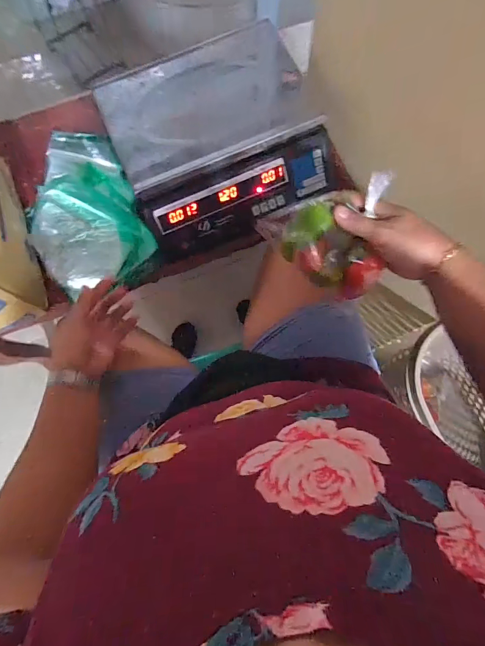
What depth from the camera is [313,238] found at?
383 mm

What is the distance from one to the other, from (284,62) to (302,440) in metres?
0.70

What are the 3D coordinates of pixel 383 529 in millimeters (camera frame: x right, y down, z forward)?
(69, 100, 168)

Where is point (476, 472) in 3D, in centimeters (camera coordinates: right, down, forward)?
(13.0, 8.3, 19.1)

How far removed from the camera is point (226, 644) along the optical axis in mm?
144

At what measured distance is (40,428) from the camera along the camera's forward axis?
38.7cm

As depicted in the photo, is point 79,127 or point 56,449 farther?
point 79,127

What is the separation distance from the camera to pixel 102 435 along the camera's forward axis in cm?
43.1

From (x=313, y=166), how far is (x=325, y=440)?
531 millimetres

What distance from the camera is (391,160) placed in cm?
61.7

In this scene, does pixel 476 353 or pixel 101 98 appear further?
pixel 101 98

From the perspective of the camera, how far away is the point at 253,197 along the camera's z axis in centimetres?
61.2

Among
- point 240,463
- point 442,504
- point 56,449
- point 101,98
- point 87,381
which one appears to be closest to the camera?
point 442,504

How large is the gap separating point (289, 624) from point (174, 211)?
1.828 ft

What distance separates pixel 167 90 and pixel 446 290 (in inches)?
22.33

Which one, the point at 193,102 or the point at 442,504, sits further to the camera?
the point at 193,102

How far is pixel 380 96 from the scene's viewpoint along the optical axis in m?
0.58

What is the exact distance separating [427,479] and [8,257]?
0.59m

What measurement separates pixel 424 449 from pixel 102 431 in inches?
14.44

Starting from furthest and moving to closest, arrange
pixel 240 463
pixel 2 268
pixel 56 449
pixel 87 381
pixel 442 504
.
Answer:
pixel 2 268, pixel 87 381, pixel 56 449, pixel 240 463, pixel 442 504

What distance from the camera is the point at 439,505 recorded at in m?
0.17

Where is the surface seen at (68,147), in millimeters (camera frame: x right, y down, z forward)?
(-340, -344, 677)

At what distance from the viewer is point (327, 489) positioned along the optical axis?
192 mm
